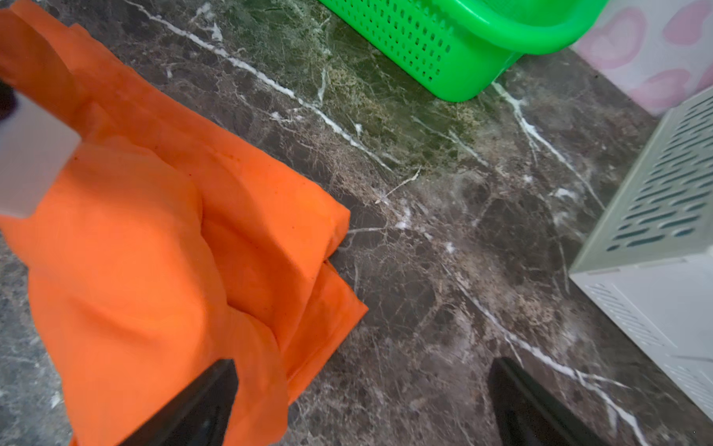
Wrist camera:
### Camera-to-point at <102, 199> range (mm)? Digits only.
131

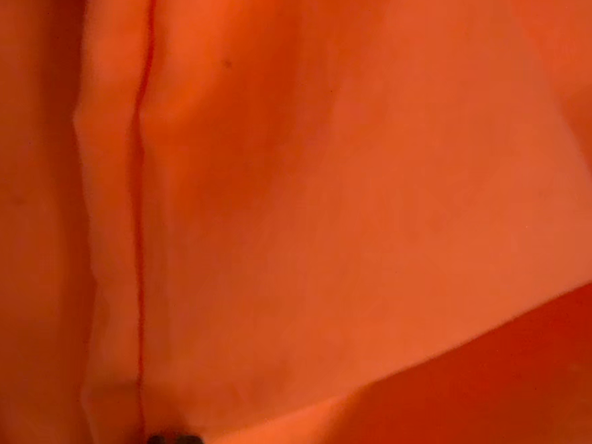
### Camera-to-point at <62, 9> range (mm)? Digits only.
75

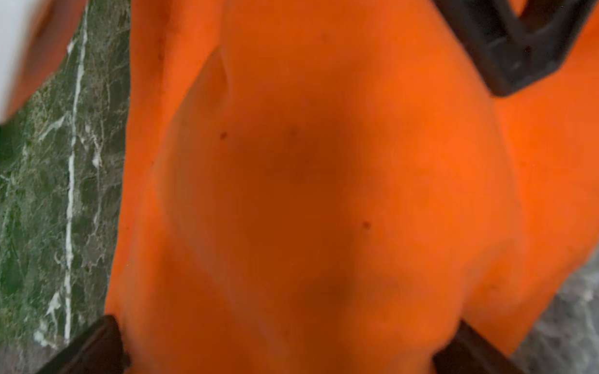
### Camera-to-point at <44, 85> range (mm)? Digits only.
200

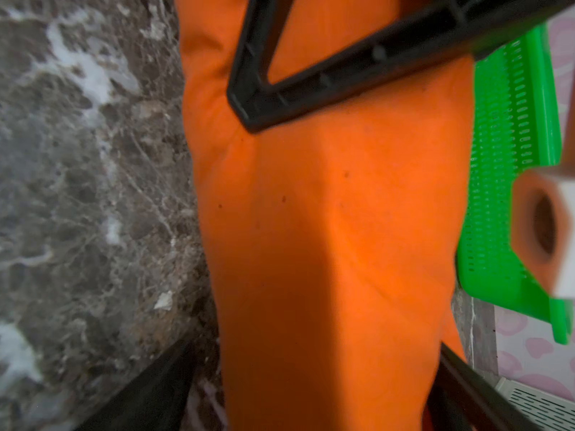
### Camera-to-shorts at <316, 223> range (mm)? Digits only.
61

